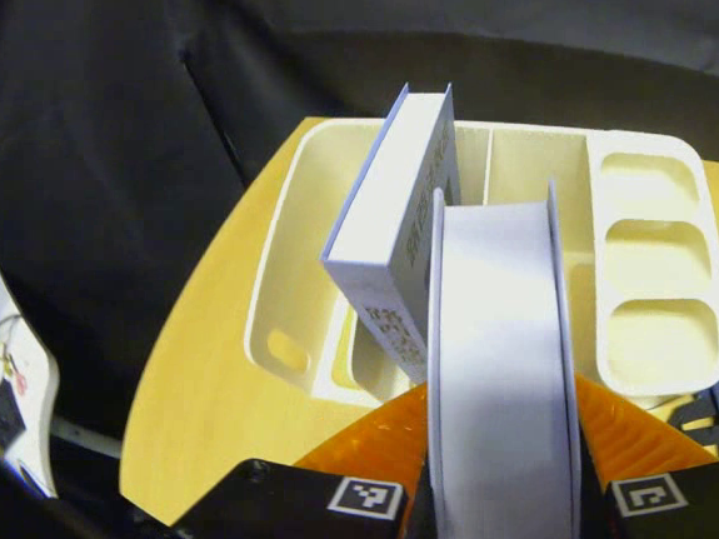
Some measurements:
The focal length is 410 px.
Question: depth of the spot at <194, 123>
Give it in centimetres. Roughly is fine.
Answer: 76 centimetres

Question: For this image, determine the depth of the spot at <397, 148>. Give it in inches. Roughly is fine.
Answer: 8 inches

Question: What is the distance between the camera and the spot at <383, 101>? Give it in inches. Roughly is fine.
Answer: 23 inches

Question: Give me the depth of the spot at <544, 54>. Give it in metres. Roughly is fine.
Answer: 0.40 metres

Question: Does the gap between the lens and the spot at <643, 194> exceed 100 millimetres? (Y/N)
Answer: Y

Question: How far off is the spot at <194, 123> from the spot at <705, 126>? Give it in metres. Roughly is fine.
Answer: 0.95 metres

